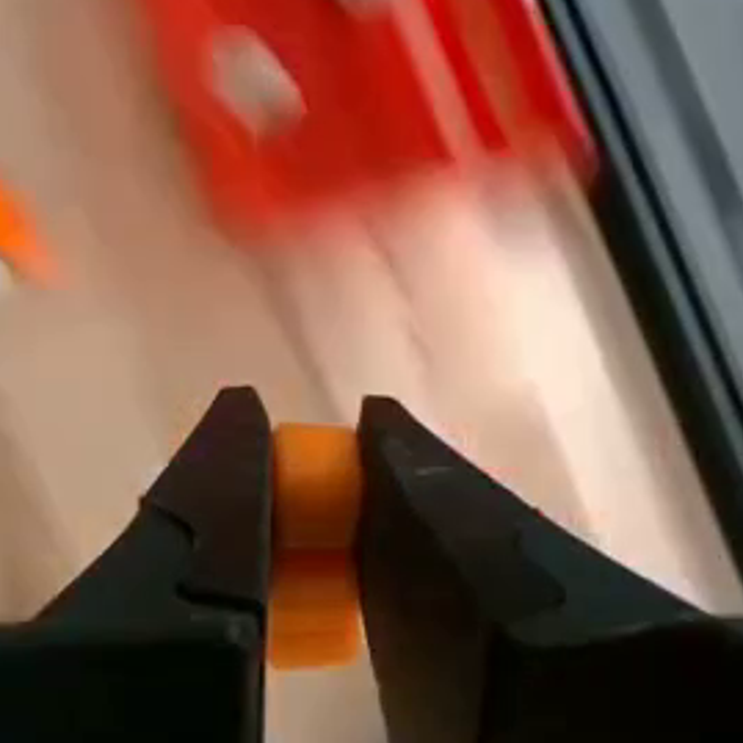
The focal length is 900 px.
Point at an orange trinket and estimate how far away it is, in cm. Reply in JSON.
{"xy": [316, 490], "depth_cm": 9.3}
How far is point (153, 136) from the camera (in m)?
0.29
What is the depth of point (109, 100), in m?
0.28
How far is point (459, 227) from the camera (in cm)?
31.7
